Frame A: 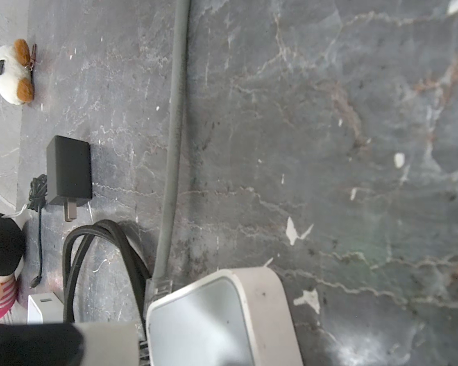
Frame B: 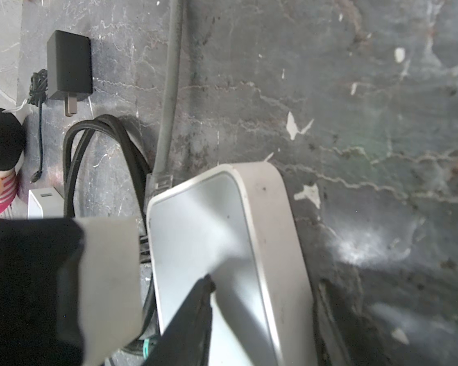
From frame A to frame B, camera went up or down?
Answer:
Down.
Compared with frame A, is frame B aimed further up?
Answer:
No.
